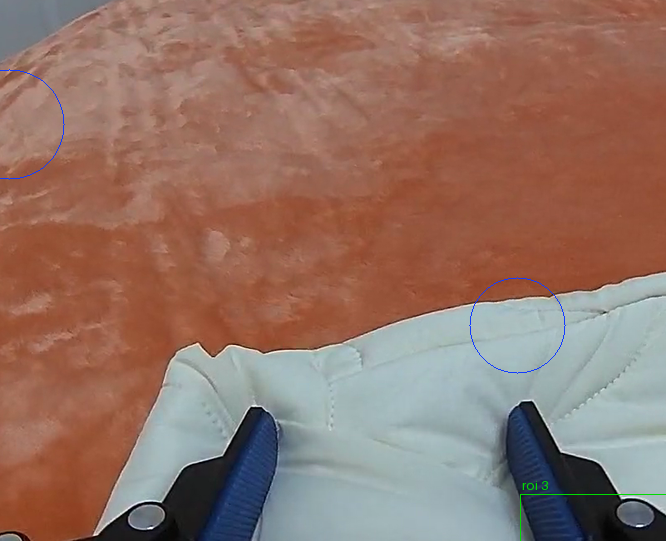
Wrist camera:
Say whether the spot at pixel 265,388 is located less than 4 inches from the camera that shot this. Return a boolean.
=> False
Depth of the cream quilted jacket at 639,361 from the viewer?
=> 4.7 inches.
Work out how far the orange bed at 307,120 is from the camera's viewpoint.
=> 9.2 inches.
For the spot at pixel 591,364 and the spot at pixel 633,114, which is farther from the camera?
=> The spot at pixel 633,114.
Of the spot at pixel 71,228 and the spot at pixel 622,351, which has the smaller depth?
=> The spot at pixel 622,351.
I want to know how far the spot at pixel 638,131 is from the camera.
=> 9.0 inches.
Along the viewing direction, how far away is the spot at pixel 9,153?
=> 9.1 inches.
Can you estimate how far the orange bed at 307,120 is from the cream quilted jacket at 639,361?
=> 6.9 inches.
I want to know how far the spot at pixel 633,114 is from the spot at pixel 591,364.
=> 7.6 inches.
